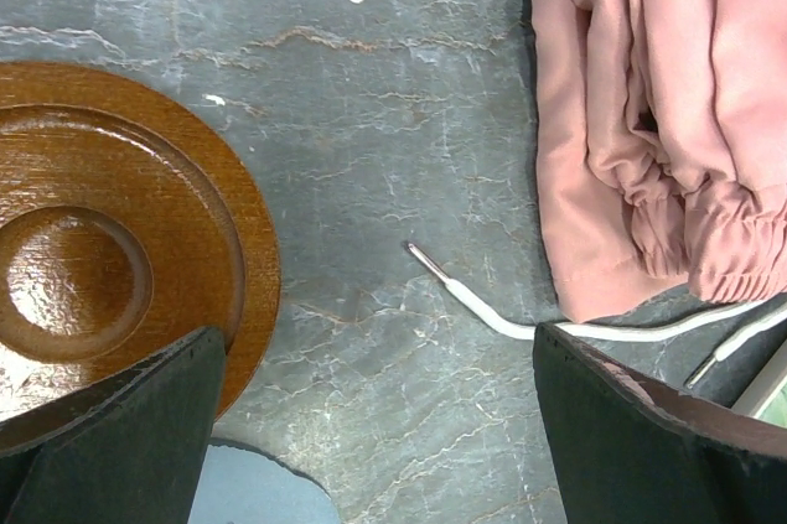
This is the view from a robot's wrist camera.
[request] Would the gripper have to move left or right to meet the blue coaster at column 258, row 512?
[reply] left
[request] Is the ringed brown coaster at column 60, row 258 further left than the gripper is?
[reply] yes
[request] Estimate the camera's range to the ringed brown coaster at column 60, row 258. A rough figure will do.
[reply] ~14 centimetres
